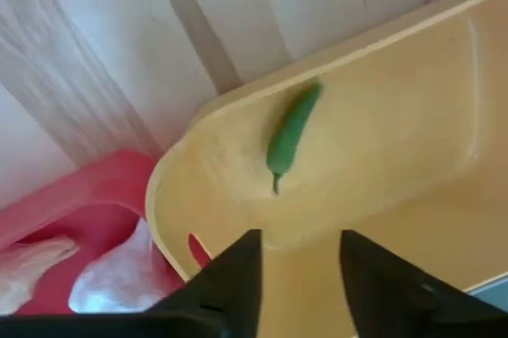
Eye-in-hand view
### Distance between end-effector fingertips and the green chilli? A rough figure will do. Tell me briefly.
95 millimetres from the fingertips.

